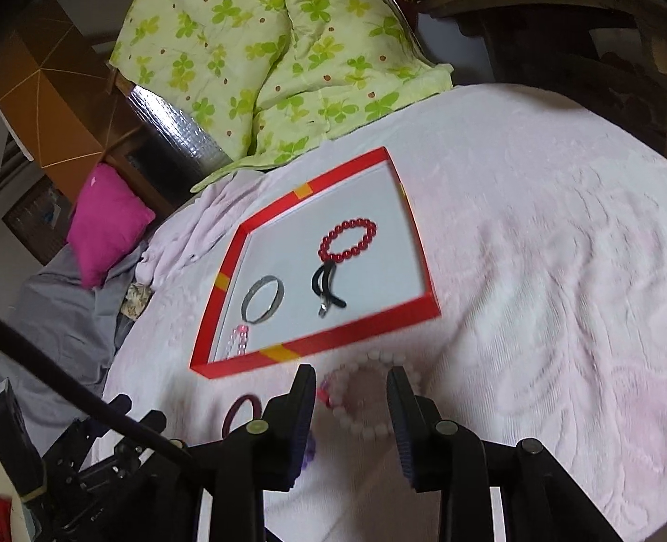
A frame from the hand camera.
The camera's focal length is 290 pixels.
[request] Is the spot at pixel [297, 406] farther from the camera than the spot at pixel [290, 109]?
[reply] no
[request] What's the distance to the spot at pixel [250, 99] from the camera position?
[reply] 30.4 inches
[request] Straight-line distance, the spot at pixel [326, 428] to the spot at pixel [317, 180]?
[reply] 13.1 inches
[request] Give the depth of the spot at pixel [326, 428] relative to the camera.
[reply] 7.5 inches
[request] The spot at pixel [331, 270] or the spot at pixel [154, 140]: which one is nearer the camera?
[reply] the spot at pixel [331, 270]
[request] How far off is the spot at pixel [317, 180] from whoever took this picture?
[reply] 16.2 inches
